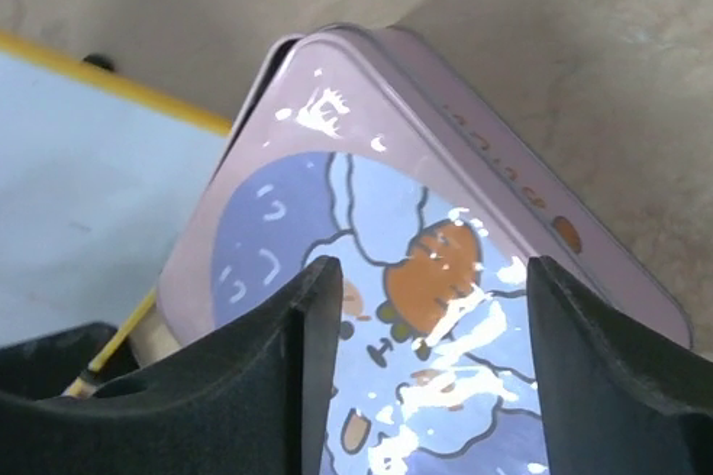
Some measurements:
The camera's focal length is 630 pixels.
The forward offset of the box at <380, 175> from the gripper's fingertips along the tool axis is 5 centimetres.
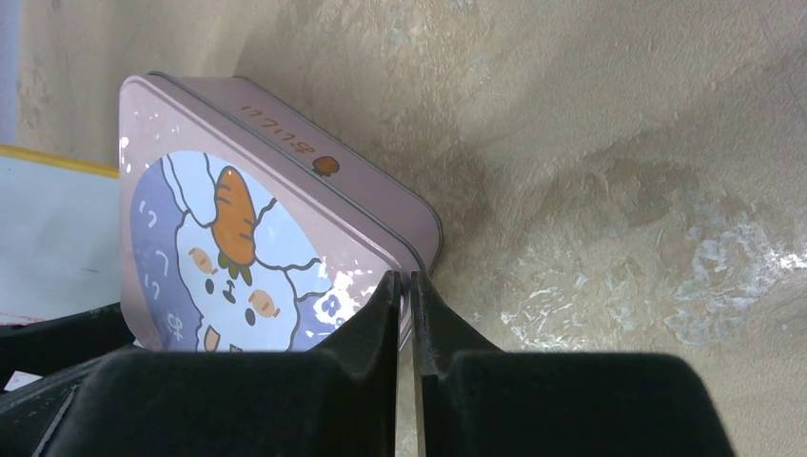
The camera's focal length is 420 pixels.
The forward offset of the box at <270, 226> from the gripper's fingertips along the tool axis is 3 centimetres.
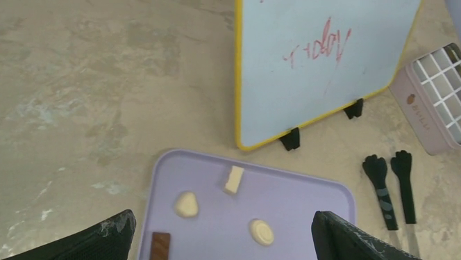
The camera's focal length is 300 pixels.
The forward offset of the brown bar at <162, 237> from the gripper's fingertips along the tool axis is 9 centimetres.
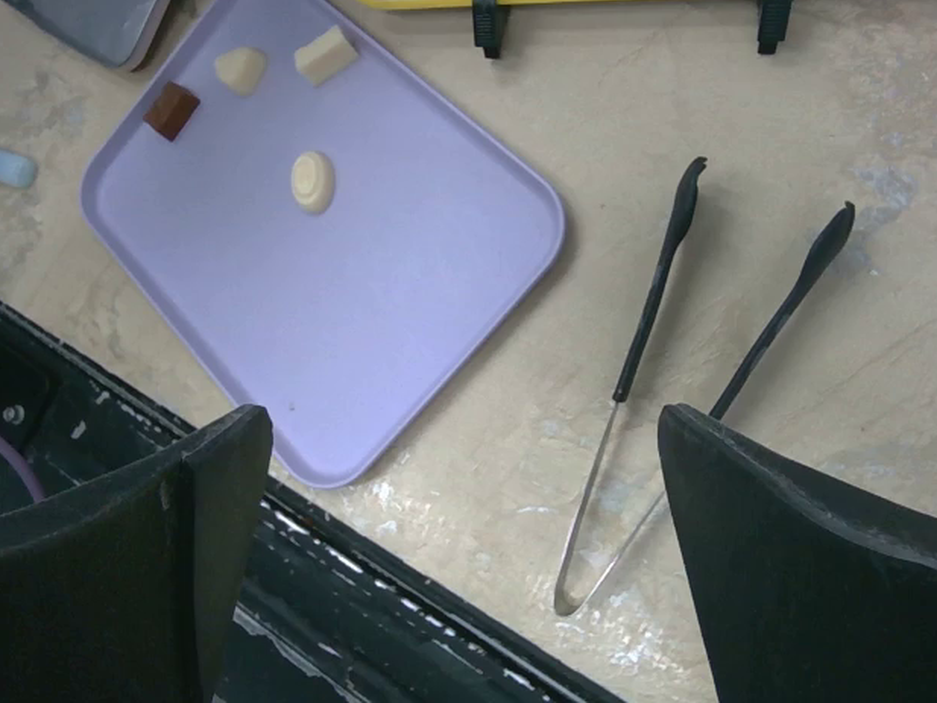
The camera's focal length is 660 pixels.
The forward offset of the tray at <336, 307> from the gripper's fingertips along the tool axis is 19 centimetres.
